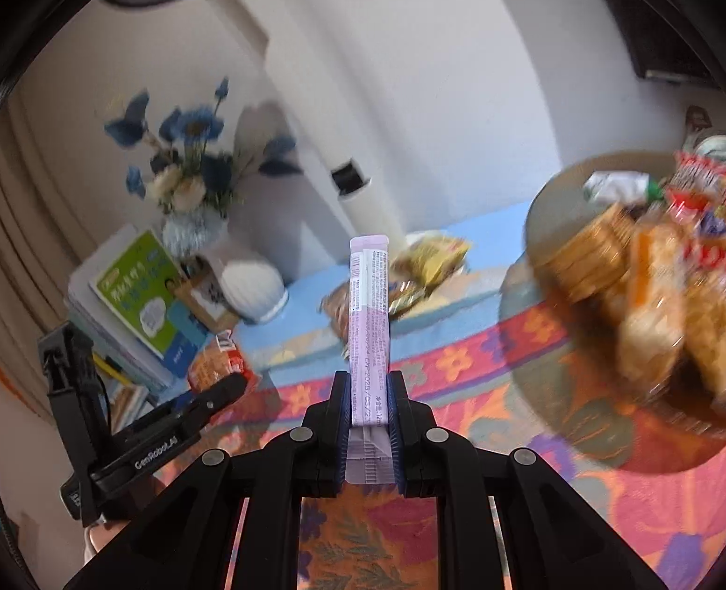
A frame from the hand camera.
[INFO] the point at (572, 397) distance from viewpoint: 15.2 centimetres
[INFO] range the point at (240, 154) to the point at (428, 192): 27.7 centimetres
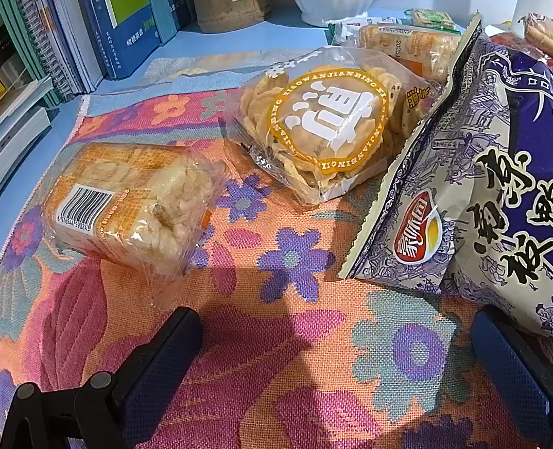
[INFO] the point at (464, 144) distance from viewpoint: 7.7 centimetres
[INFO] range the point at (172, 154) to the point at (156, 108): 9.6 centimetres
